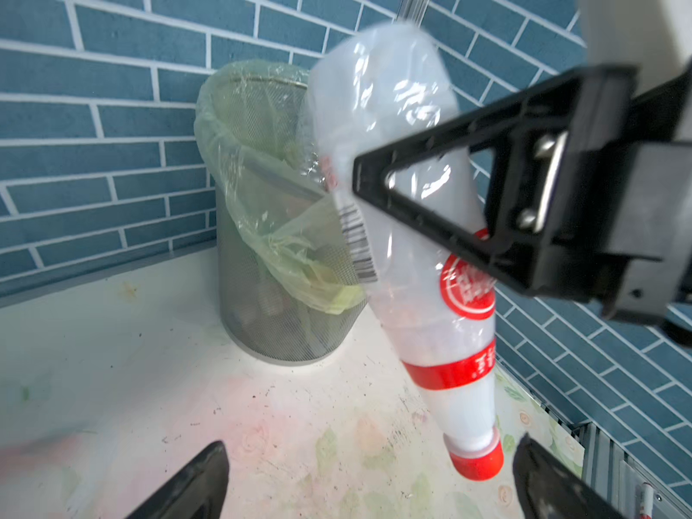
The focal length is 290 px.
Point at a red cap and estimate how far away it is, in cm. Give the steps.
Pixel: (479, 466)
Endpoints: (451, 460), (502, 451)
Size in the image = √((502 - 451)² + (460 - 451)²) = 52 px
True size ≈ 3.0 cm
Distance from the camera = focal length × true size / size in the image = 290 × 3.0 / 52 = 16.7 cm
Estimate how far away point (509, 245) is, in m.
0.108
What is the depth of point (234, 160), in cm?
21.8
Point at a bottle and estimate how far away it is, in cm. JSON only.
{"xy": [378, 94], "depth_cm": 12.3}
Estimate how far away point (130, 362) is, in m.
0.364
